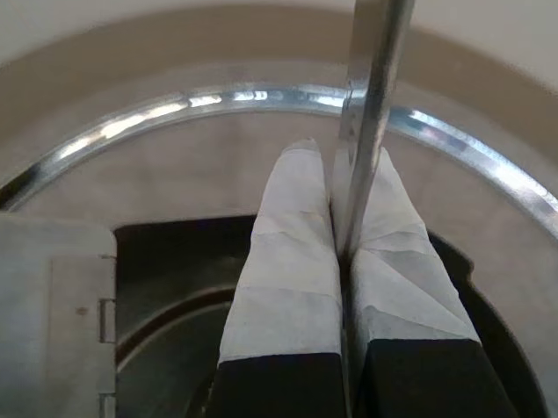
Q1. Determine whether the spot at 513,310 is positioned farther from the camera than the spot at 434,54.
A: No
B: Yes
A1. A

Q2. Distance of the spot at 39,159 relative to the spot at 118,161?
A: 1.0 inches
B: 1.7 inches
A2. A

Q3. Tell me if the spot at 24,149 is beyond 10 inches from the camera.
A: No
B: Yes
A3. A

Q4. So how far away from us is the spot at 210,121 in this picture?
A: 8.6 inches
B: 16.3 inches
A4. A

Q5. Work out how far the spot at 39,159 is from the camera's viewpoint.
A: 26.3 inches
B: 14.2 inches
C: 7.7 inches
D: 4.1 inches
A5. C

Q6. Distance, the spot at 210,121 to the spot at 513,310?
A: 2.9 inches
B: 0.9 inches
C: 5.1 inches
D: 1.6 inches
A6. C

